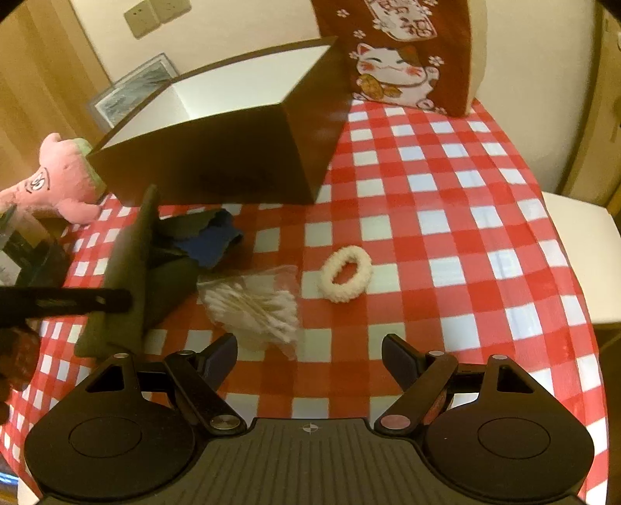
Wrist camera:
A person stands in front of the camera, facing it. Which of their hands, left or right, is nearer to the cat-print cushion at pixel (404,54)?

left

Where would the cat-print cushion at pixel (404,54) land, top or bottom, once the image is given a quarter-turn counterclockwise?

top

